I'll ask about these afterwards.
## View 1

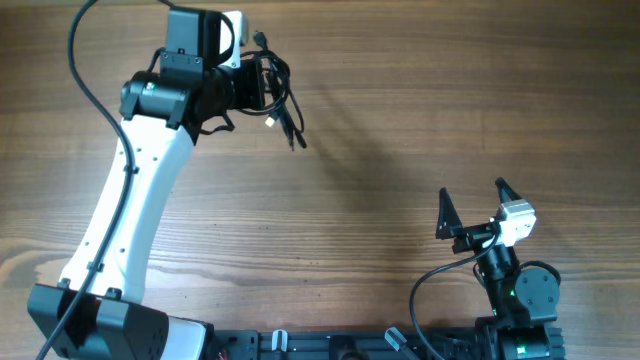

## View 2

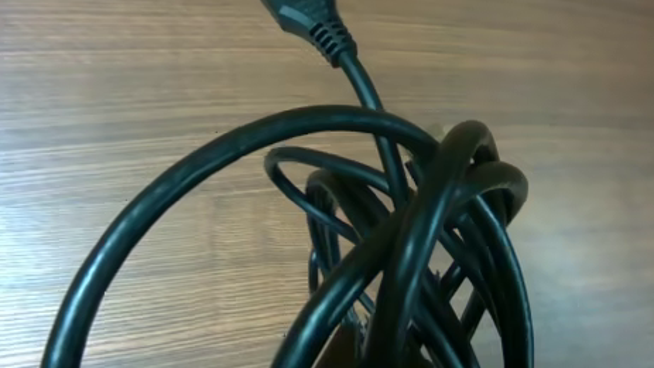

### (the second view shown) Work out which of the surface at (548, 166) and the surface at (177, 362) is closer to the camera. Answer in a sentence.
The surface at (177, 362) is closest.

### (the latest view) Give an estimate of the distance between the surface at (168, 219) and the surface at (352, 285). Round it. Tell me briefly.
Roughly 11in in a straight line.

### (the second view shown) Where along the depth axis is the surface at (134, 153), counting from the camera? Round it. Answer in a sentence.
It's 13in away.

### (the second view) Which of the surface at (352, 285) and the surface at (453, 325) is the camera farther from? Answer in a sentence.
The surface at (453, 325) is deeper.

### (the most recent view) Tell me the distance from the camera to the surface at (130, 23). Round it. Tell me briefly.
Maybe 14in.

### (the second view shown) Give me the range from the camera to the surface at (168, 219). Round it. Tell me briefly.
13in, roughly.

